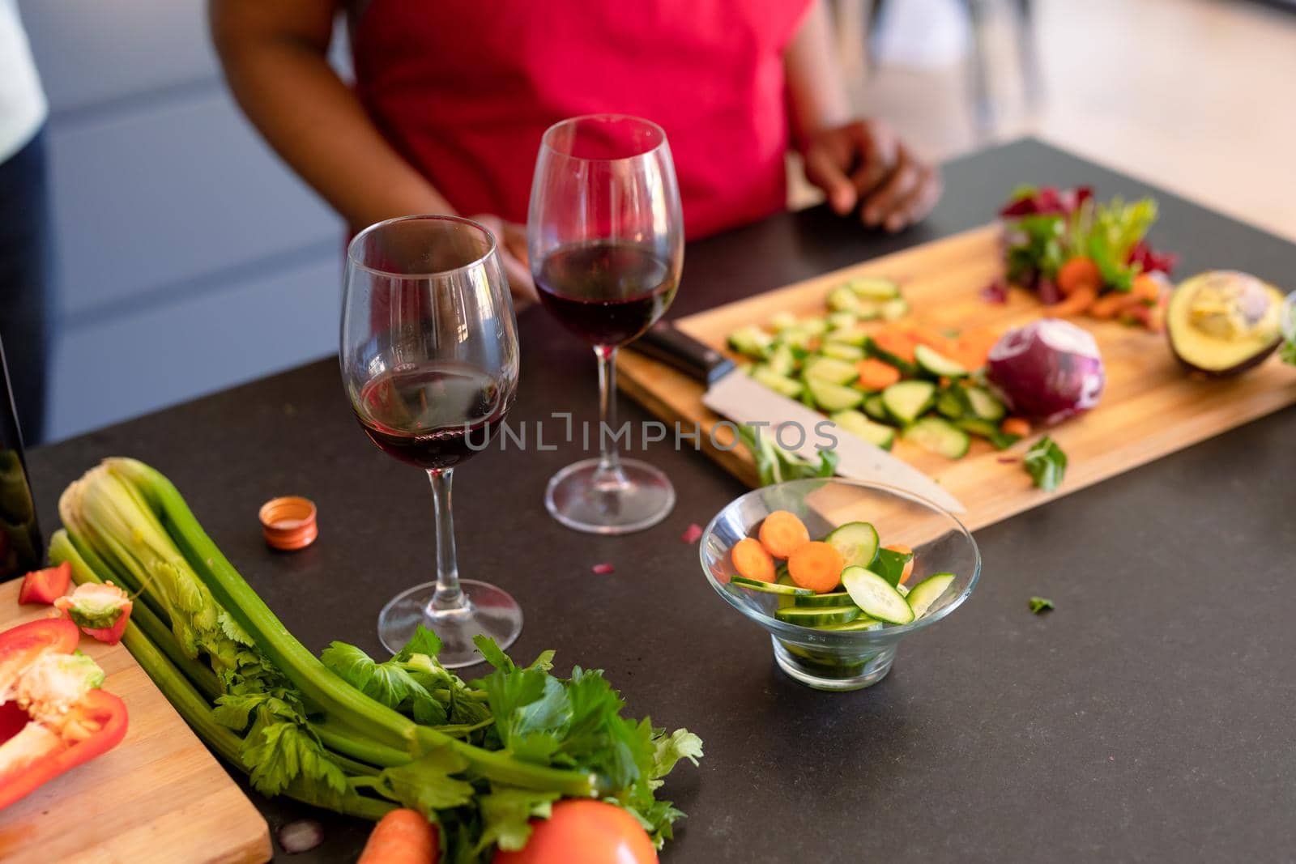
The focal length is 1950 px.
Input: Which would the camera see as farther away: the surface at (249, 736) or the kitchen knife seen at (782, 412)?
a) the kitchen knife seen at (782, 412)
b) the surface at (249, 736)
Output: a) the kitchen knife seen at (782, 412)
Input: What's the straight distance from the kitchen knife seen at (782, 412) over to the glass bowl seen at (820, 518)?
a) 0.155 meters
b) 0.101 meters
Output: a) 0.155 meters
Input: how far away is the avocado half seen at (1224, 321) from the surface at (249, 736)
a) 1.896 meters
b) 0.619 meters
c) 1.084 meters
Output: b) 0.619 meters
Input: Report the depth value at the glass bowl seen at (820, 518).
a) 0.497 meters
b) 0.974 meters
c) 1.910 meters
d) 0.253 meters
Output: b) 0.974 meters
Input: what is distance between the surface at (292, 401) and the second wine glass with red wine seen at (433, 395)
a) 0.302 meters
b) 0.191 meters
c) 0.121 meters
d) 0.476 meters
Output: a) 0.302 meters
